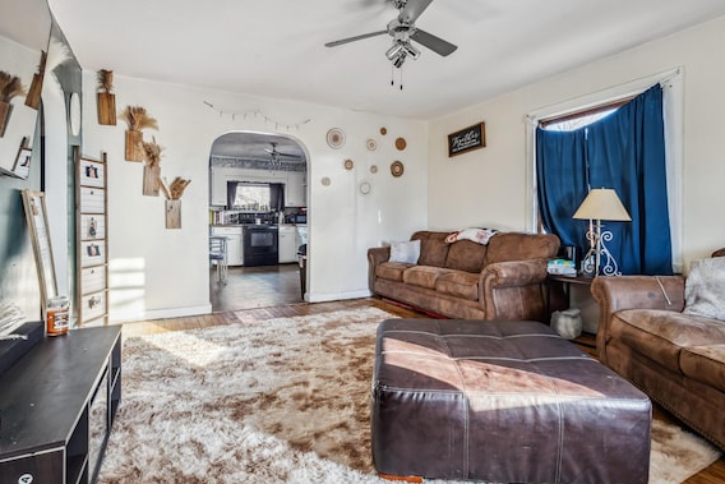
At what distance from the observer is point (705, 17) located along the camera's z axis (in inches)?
104

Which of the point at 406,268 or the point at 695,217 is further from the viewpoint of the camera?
the point at 406,268

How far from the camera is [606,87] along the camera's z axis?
3.33 meters

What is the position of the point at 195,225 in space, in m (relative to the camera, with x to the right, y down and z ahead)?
(-1.82, -0.19, 4.13)

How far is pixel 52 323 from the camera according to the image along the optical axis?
1799 millimetres

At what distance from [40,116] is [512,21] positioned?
10.3ft

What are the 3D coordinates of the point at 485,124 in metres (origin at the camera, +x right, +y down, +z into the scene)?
(1.47, -1.41, 4.56)

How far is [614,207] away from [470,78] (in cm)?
181

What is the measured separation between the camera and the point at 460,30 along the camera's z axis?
2757 mm

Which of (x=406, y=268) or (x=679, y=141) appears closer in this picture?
(x=679, y=141)

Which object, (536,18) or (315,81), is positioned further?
(315,81)

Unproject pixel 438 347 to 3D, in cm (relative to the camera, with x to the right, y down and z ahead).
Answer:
(36, 50, 182)

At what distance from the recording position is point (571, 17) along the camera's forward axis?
259cm

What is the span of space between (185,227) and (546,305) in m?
3.73

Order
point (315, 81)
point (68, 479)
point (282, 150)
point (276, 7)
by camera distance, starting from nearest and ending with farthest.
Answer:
1. point (68, 479)
2. point (276, 7)
3. point (315, 81)
4. point (282, 150)

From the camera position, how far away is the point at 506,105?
430 cm

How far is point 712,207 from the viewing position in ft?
8.90

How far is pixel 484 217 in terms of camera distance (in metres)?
4.61

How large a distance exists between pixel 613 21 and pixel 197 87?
3784 millimetres

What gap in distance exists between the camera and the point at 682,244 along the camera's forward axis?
2.88 metres

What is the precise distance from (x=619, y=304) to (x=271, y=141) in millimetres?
6062

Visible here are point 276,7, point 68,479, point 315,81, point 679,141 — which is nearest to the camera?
point 68,479

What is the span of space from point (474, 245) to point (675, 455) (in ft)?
9.11
